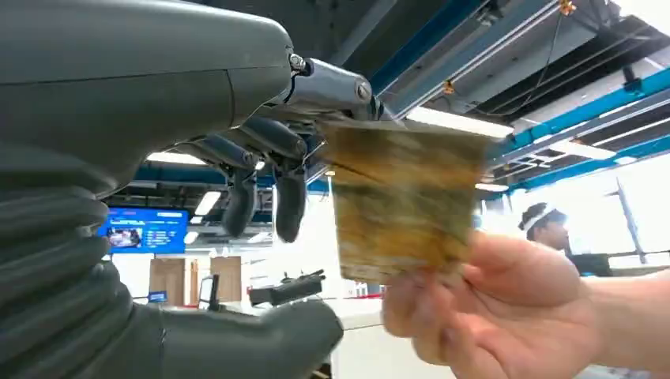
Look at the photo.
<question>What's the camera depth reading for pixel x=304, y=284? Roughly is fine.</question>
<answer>0.77 m.</answer>
